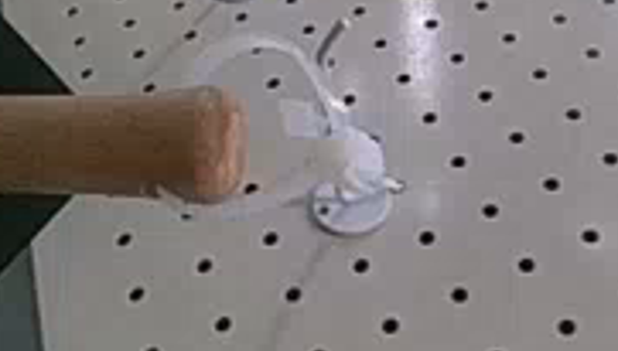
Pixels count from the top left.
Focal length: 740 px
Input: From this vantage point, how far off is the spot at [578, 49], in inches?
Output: 13.6 in
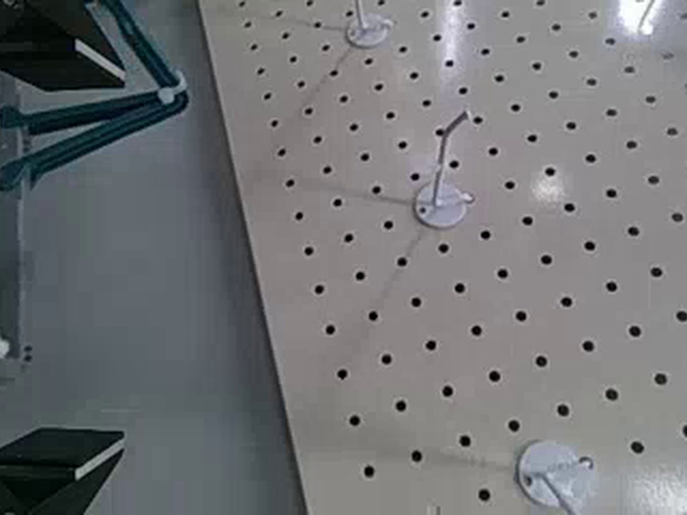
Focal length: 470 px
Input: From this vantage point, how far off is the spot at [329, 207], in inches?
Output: 13.1 in
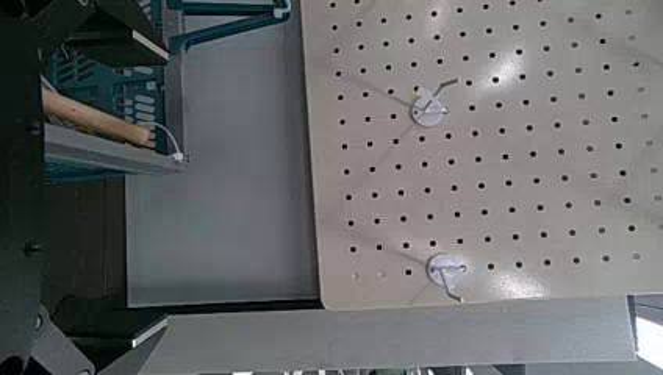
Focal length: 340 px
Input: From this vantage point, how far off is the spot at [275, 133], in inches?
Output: 16.8 in
